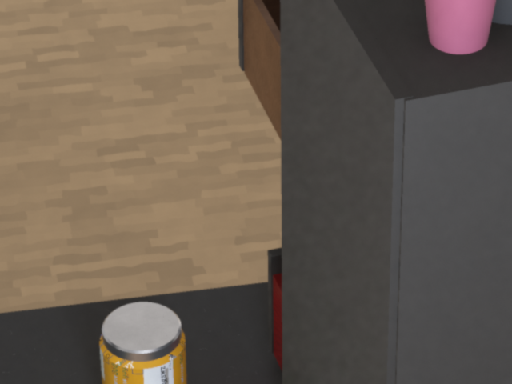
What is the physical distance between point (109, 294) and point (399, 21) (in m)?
1.812

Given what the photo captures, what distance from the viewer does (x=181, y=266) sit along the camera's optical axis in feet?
12.211

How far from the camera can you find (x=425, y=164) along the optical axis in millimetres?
1870

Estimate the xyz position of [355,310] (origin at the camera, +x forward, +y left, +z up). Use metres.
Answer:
(2.061, -0.089, -0.105)

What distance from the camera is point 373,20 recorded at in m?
1.920

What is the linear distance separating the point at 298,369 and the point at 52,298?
54.93 inches

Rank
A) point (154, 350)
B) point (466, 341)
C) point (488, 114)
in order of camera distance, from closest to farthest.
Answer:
point (488, 114) < point (466, 341) < point (154, 350)

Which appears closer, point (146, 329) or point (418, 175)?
point (418, 175)

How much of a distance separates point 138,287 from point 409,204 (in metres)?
1.824

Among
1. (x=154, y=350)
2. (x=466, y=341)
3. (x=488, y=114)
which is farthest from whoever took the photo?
(x=154, y=350)

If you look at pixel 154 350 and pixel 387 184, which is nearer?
pixel 387 184

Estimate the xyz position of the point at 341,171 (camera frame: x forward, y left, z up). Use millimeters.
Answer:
(2021, -75, 18)

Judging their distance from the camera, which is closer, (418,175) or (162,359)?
(418,175)

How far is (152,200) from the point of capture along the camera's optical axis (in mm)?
3864

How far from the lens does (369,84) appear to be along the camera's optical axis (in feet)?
6.195

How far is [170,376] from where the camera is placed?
238.4cm

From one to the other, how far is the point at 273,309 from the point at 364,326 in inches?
17.65

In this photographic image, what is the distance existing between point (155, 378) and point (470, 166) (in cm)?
60.1

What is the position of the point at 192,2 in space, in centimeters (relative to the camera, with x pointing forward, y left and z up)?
(435.7, 12.0, 35.8)

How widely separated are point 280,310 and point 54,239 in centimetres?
137.7

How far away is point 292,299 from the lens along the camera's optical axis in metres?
2.286

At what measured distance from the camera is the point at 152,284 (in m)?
3.687

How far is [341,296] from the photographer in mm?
2101
